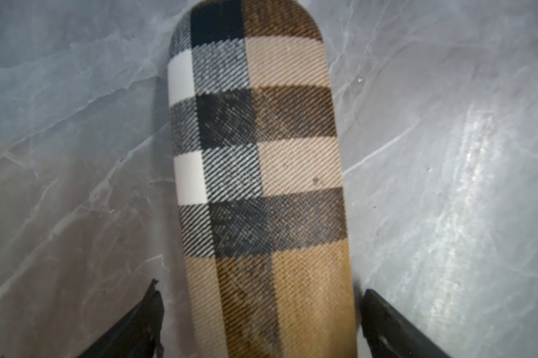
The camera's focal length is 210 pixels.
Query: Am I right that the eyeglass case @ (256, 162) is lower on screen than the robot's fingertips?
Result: No.
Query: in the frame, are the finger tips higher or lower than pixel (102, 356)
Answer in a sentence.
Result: The finger tips are higher in the frame.
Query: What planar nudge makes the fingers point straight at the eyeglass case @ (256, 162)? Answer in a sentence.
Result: The move is 0.3cm left and 6.3cm up.
